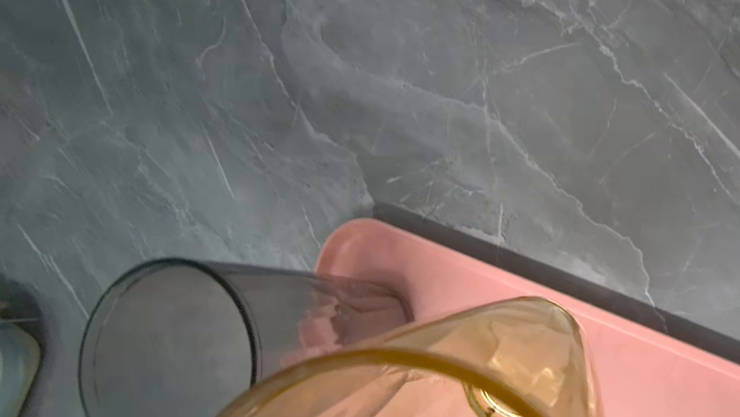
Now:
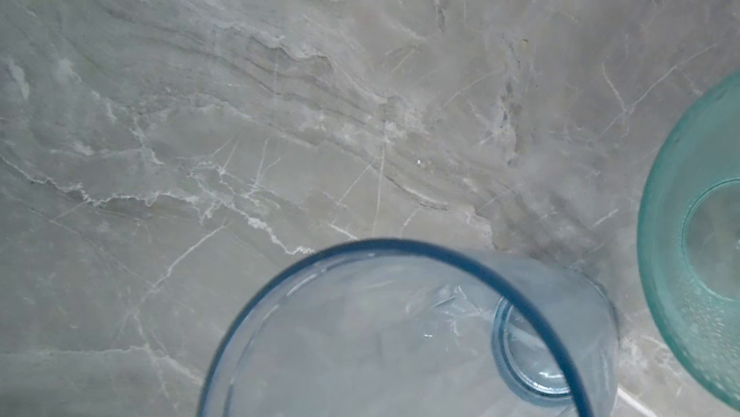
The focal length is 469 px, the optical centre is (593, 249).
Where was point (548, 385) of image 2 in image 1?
out of view
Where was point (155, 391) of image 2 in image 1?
[479, 143]
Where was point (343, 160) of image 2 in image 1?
[690, 30]
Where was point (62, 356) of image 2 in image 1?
[414, 91]
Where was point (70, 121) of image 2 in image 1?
out of view
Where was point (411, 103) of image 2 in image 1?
out of view
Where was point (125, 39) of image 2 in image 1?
out of view
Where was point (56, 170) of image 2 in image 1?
out of view
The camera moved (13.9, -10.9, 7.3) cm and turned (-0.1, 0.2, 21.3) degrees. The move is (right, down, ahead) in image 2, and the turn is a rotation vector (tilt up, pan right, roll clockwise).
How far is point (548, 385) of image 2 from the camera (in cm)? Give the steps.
In image 1: out of view, so can't triangulate
Estimated depth ≈ 22.8 cm
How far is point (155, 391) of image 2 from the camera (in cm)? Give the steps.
In image 1: (479, 143)
Lens distortion: small, but non-square pixels can throw off triangulation
Estimated depth ≈ 25.6 cm
